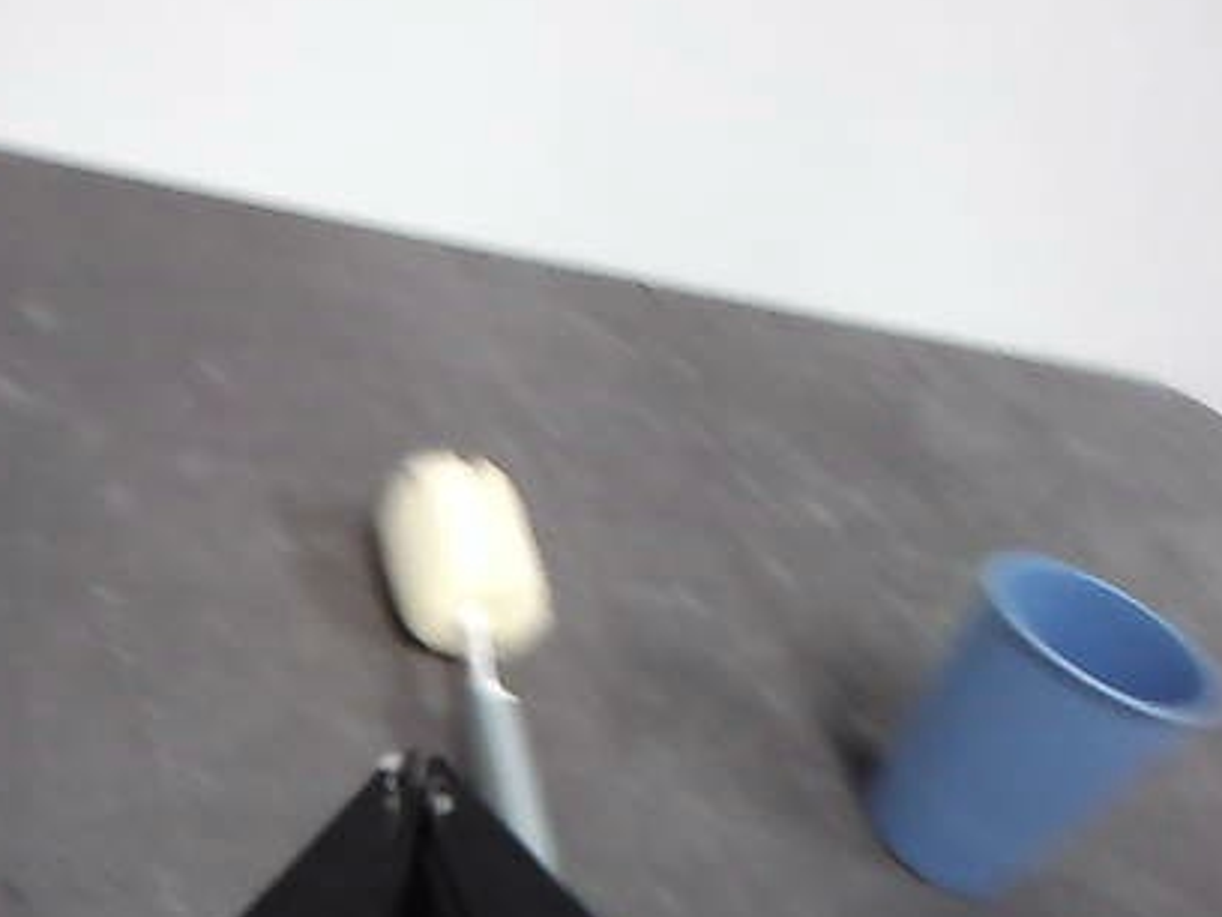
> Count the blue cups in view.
One
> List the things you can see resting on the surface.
A cup and a pale-headed tool with a handle
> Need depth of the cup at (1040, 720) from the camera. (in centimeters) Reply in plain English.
44.2 centimeters, roughly.
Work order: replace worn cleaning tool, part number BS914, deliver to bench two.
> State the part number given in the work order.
BS914
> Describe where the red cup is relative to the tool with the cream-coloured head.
The cup is blue, not red, and it is to the right of the tool.
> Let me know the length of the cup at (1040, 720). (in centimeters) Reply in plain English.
My estimate is 12.1 centimeters.
